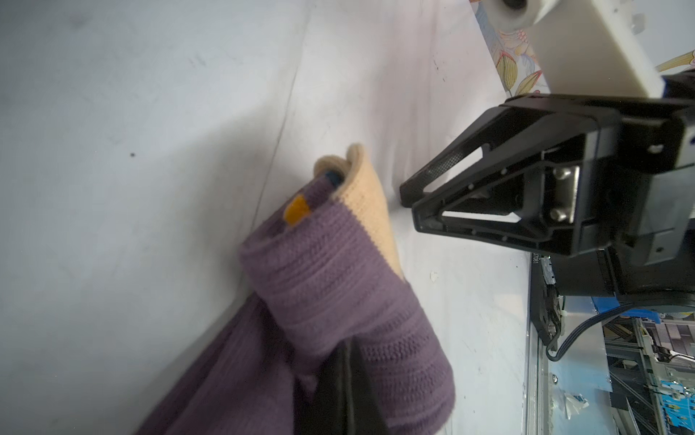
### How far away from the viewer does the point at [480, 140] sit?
0.148 metres

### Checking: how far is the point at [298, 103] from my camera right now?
0.119 metres

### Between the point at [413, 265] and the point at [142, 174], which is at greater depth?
The point at [413, 265]

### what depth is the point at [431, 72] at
0.241 metres

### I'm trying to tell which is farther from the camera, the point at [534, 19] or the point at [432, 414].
The point at [534, 19]

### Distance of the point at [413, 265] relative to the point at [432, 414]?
0.082 metres

